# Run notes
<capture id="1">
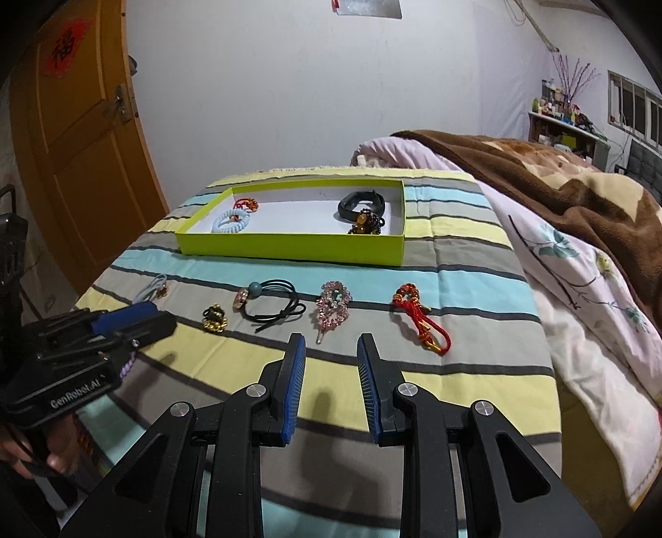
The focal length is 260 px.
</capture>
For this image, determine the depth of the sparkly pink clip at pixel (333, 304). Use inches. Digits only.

7.8

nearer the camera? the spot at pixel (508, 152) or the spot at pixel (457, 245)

spot at pixel (457, 245)

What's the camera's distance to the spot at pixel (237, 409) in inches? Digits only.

2.6

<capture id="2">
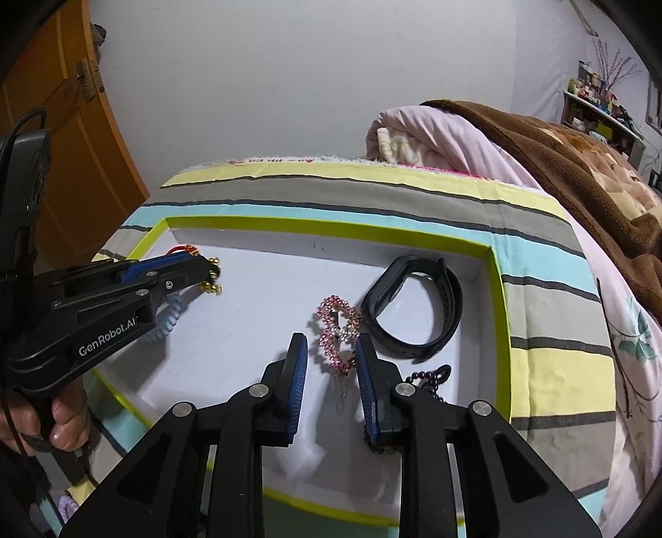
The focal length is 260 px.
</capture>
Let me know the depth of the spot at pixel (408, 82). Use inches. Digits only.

36.0

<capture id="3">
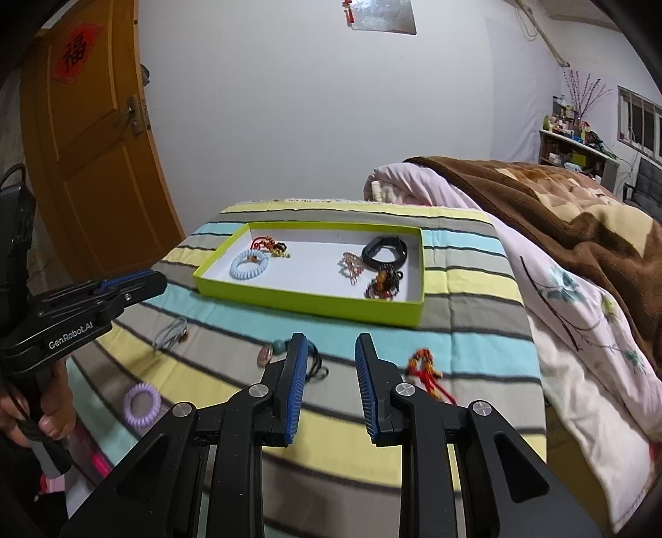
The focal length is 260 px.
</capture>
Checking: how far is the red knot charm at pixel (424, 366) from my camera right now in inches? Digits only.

7.8

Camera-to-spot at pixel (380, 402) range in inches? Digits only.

2.9

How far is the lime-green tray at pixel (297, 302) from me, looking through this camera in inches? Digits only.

10.3

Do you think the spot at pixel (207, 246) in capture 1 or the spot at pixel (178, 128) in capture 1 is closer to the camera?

spot at pixel (207, 246) in capture 1

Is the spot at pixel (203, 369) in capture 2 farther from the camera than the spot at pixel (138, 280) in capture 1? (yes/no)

no

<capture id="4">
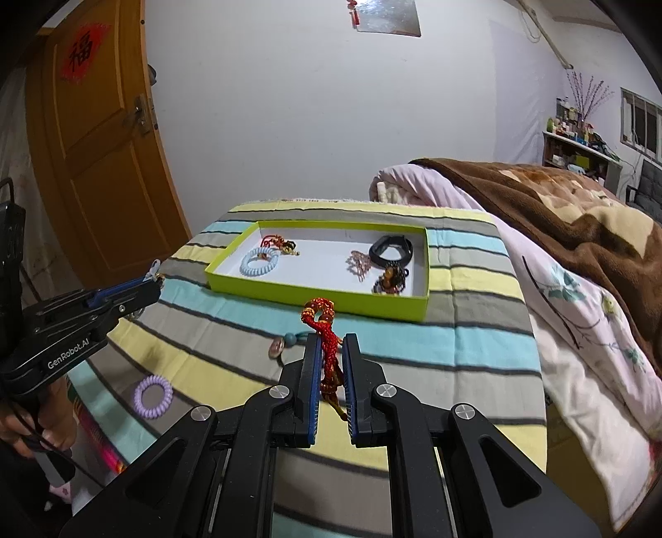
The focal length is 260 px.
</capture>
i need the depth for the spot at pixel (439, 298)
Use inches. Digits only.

10.7

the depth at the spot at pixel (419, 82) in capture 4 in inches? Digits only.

42.4

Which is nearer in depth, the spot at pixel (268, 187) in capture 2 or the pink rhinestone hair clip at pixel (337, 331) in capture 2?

pink rhinestone hair clip at pixel (337, 331) in capture 2

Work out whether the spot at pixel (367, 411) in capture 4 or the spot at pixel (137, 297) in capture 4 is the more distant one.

spot at pixel (137, 297) in capture 4

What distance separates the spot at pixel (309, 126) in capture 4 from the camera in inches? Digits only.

46.1

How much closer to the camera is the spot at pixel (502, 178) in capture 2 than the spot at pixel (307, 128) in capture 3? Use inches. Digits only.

34.3

